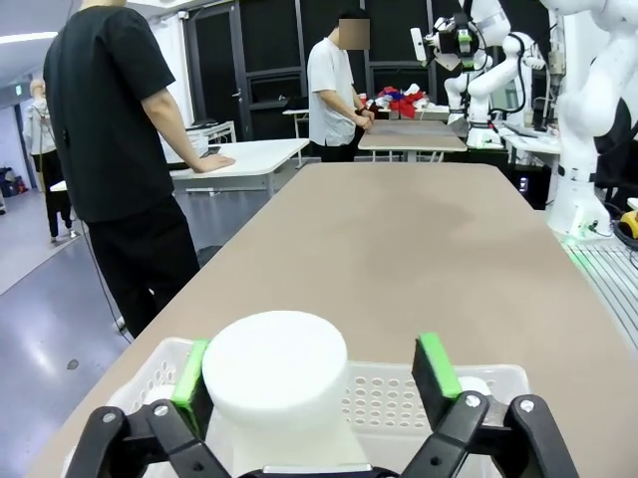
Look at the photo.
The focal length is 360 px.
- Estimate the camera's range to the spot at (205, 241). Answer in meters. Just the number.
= 2.98
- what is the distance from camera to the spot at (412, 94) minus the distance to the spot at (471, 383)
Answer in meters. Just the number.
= 3.49
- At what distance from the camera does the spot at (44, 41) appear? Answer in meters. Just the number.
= 3.79
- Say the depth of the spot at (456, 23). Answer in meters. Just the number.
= 0.61
